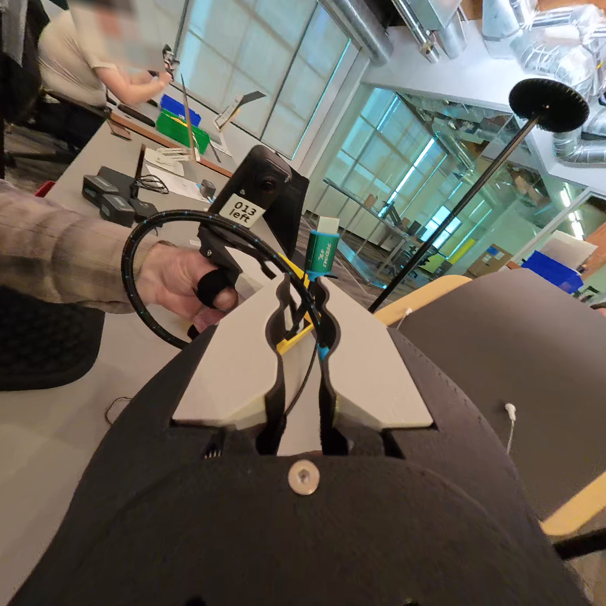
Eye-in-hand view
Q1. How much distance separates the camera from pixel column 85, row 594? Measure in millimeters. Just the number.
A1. 37

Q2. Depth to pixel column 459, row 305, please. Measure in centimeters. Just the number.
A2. 45.4

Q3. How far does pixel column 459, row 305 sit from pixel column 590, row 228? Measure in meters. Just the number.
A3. 4.497

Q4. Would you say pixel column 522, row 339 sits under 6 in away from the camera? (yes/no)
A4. No.

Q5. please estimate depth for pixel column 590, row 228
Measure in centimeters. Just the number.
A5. 324.7

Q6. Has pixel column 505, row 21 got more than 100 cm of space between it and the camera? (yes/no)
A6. Yes.

